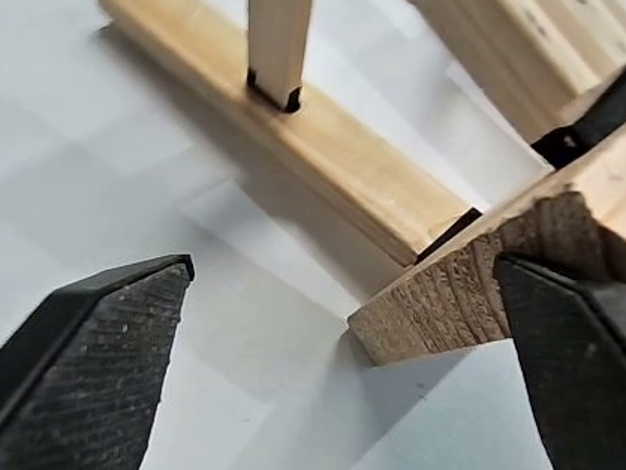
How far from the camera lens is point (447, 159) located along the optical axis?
0.735ft

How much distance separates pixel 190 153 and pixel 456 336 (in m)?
0.15

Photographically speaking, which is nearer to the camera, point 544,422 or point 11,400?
point 11,400

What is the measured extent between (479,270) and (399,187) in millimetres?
97

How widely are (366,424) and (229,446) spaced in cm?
5.1

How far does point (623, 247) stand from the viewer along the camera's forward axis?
7.0 centimetres

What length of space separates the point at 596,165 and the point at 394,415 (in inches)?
5.20

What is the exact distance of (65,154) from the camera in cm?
19.9

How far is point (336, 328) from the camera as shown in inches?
7.42

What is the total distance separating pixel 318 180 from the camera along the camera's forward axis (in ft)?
0.64

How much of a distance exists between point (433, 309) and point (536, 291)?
1.86 inches

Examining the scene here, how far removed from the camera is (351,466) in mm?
167

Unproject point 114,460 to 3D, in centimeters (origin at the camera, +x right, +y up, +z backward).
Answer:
(-3.0, -3.5, -7.1)

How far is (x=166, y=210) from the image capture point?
0.646 ft

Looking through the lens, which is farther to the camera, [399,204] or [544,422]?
[399,204]

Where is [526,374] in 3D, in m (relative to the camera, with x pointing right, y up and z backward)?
(0.039, -0.026, -0.082)

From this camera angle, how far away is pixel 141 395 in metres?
0.08

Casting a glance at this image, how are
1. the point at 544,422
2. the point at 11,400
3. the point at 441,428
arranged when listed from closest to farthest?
the point at 11,400, the point at 544,422, the point at 441,428

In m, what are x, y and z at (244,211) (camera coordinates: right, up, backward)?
(-0.030, 0.010, -0.203)

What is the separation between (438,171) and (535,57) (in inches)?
5.45

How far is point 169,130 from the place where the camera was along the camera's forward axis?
213 millimetres

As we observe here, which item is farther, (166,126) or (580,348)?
(166,126)

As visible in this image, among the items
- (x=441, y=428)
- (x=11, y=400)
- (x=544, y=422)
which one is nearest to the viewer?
(x=11, y=400)
